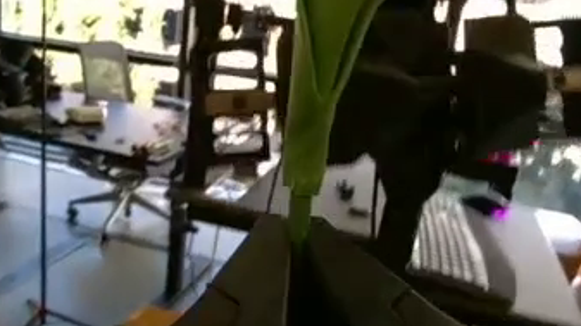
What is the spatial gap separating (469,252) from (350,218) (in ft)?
0.86

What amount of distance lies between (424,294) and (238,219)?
0.36m

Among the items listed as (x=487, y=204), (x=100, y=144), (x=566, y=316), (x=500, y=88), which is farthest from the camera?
(x=100, y=144)

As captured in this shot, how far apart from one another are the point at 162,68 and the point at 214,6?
8.980 ft

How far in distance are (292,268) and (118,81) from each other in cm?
319.6

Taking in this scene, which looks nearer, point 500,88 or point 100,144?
point 500,88

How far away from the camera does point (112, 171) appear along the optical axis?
3196 mm

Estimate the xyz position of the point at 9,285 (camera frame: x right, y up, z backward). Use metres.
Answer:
(-1.293, -0.563, -2.476)

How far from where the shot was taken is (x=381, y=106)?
8.76 inches

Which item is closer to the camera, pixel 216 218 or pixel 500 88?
pixel 500 88

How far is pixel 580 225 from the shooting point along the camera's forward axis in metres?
3.54

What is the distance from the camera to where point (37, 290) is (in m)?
2.47

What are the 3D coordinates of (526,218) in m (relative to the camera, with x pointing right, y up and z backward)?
(0.598, -0.139, -1.481)

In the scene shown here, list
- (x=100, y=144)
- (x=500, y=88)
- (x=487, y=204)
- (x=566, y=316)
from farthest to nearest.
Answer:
(x=100, y=144) > (x=487, y=204) > (x=566, y=316) > (x=500, y=88)

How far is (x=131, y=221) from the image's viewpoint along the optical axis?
3.31 metres

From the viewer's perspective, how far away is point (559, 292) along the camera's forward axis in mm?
1109

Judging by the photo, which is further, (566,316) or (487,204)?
(487,204)

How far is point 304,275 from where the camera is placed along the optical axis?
8.7 centimetres

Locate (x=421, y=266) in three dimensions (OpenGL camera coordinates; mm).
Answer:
(235, -187, -1046)

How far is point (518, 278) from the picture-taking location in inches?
44.73

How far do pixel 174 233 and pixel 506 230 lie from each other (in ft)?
5.13

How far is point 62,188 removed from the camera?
11.436 ft

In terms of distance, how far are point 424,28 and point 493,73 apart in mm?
36
